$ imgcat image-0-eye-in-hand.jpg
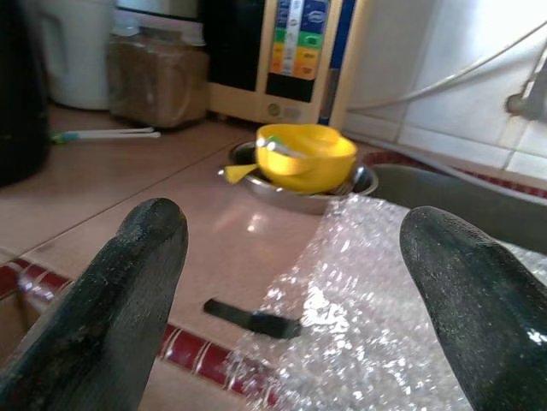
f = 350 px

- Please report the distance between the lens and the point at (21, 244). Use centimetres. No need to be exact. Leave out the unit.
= 25
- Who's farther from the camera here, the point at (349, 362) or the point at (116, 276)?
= point at (349, 362)
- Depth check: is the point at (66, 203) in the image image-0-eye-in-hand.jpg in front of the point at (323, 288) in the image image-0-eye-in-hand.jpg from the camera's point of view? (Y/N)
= N
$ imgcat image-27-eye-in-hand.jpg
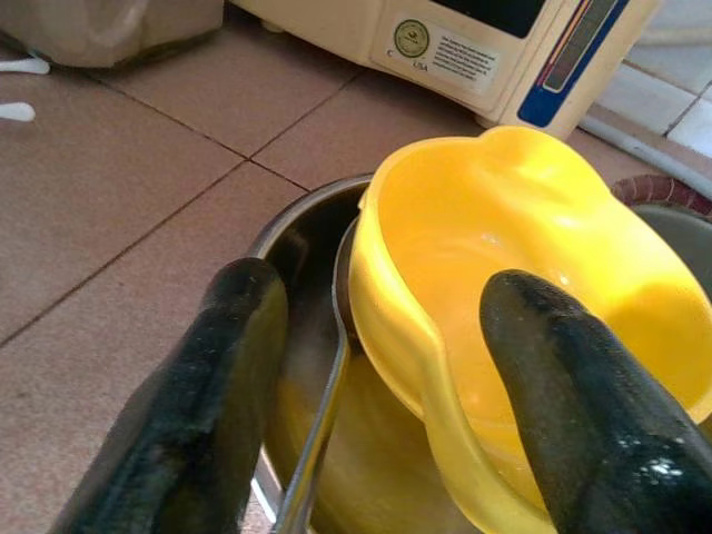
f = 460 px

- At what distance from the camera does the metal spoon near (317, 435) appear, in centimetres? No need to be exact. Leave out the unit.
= 11
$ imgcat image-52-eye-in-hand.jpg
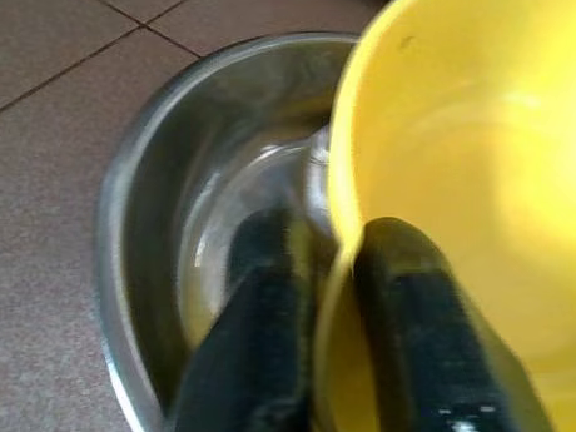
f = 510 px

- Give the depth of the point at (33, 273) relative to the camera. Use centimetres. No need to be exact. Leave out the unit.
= 13
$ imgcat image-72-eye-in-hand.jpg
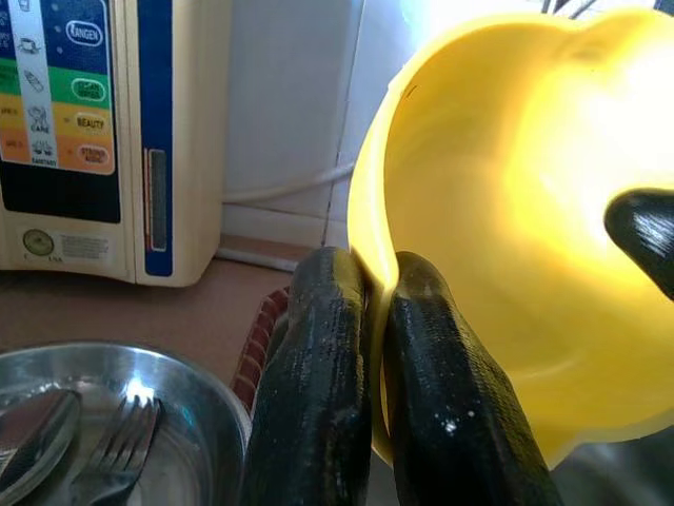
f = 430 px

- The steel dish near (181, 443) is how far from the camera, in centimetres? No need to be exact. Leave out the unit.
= 21
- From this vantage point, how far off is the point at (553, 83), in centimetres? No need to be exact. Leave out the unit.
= 15
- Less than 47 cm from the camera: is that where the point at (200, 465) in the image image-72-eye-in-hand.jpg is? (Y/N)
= Y
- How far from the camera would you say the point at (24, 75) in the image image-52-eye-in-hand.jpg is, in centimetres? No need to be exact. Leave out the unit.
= 17
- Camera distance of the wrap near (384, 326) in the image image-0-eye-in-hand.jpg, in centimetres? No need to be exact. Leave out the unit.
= 20
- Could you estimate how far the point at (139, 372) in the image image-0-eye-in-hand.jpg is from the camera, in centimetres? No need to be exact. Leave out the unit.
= 7
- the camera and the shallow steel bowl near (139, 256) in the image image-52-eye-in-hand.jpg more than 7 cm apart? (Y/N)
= Y
